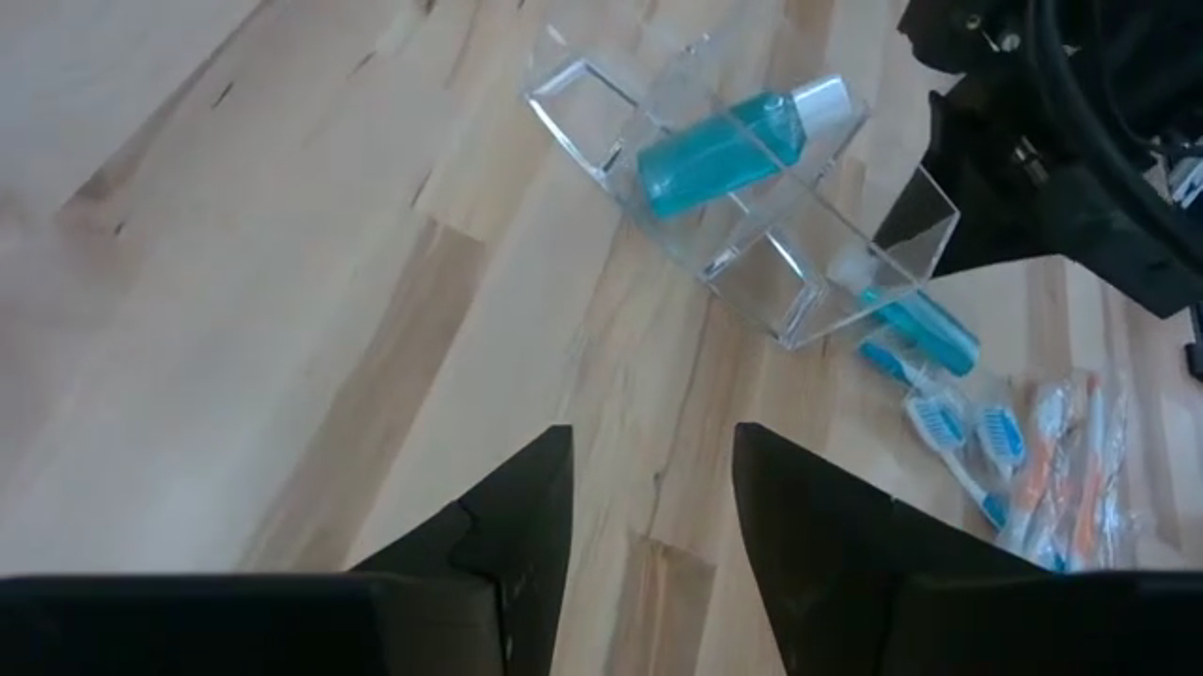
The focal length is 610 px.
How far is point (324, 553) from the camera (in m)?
0.193
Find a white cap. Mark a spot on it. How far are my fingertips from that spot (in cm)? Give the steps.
Where the fingertips would meet: at (661, 450), depth ≈ 11.0 cm
White cap: at (820, 96), depth ≈ 23.2 cm
Ahead = object depth − fingertip depth = 23.2 − 11.0 = 12.2 cm
Right of the fingertips ≈ 7.2 cm
Down from the fingertips ≈ -11.4 cm
Straight-line distance = √(ahead² + right² + down²) = √(12.2² + 7.2² + (-11.4)²) = 18.2 cm
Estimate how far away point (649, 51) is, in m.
0.334
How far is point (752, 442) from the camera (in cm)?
9.7
